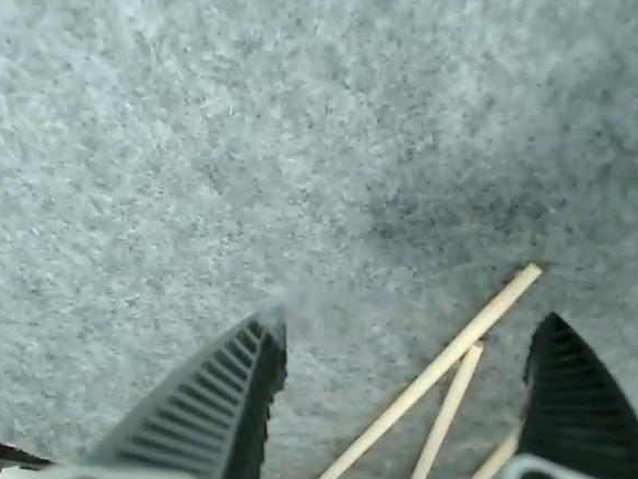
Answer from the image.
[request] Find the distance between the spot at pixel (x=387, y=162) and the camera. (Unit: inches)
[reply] Roughly 5.6 inches
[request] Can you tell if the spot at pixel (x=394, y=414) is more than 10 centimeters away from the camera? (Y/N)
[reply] Y
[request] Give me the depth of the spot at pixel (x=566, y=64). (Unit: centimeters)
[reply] Roughly 12.5 centimeters
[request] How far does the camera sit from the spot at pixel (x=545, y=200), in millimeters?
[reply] Roughly 144 millimeters
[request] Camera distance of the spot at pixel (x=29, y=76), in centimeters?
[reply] Roughly 13.5 centimeters
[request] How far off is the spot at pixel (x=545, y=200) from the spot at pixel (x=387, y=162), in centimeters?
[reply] Roughly 4.7 centimeters
